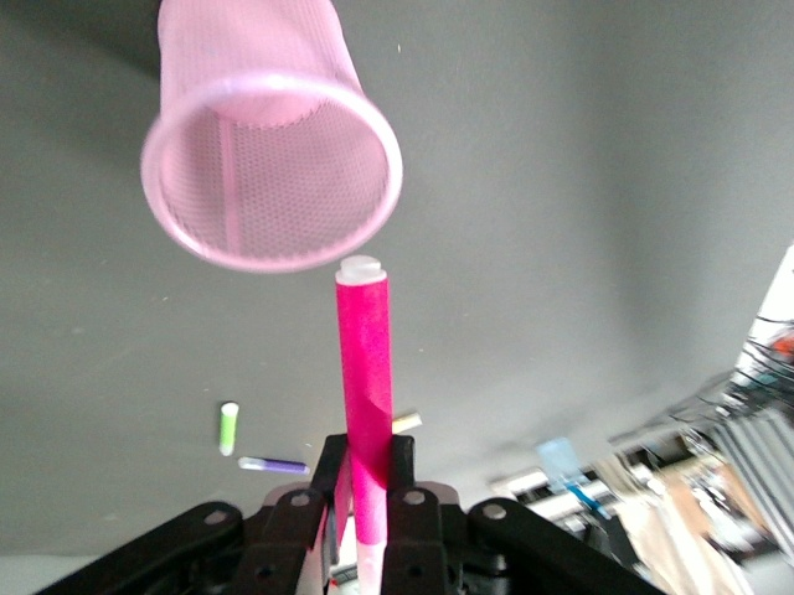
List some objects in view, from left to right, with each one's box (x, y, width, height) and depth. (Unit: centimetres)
1. pink mesh cup: [141, 0, 261, 273]; 23.5 cm
2. green marker: [220, 402, 19, 54]; 50.8 cm
3. purple marker: [238, 456, 72, 19]; 67.8 cm

